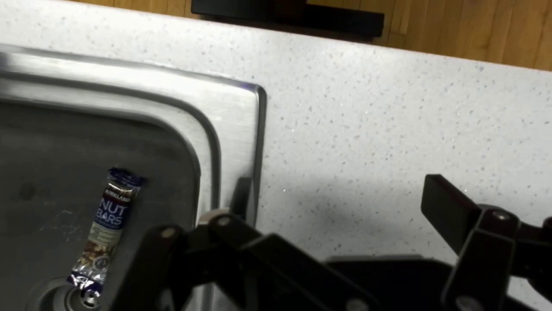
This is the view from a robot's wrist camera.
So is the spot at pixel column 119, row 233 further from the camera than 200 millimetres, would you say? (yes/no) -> Yes
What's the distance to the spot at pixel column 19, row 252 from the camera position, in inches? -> 15.8 inches
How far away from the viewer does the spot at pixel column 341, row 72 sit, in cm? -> 25.0 centimetres
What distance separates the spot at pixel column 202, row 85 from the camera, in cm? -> 24.7 centimetres
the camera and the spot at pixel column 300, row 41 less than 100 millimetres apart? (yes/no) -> No
